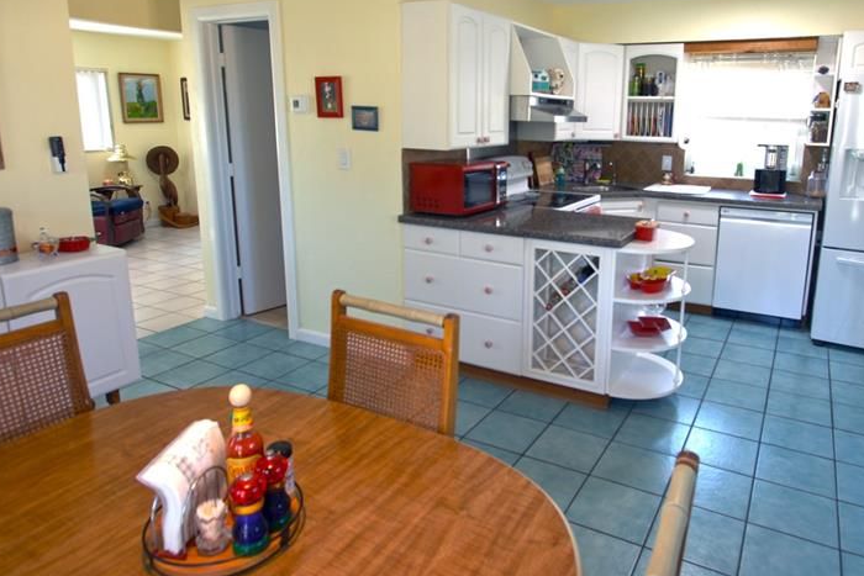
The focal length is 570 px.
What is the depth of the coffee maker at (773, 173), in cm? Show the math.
Opposite edges: (773, 143), (769, 195)
Actual size ≈ 38.9 cm
Apparent size = √((773 - 769)² + (195 - 143)²) = 52 px
Distance from the camera = focal length · actual size / apparent size = 570 · 38.9 / 52 = 426.4 cm
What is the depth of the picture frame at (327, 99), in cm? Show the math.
Opposite edges: (328, 75), (330, 118)
Actual size ≈ 25.3 cm
Apparent size = √((330 - 328)² + (118 - 75)²) = 43 px
Distance from the camera = focal length · actual size / apparent size = 570 · 25.3 / 43 = 335.4 cm
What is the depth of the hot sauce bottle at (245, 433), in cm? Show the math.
Opposite edges: (237, 384), (234, 481)
Actual size ≈ 17.4 cm
Apparent size = √((237 - 234)² + (481 - 384)²) = 97 px
Distance from the camera = focal length · actual size / apparent size = 570 · 17.4 / 97 = 102.2 cm
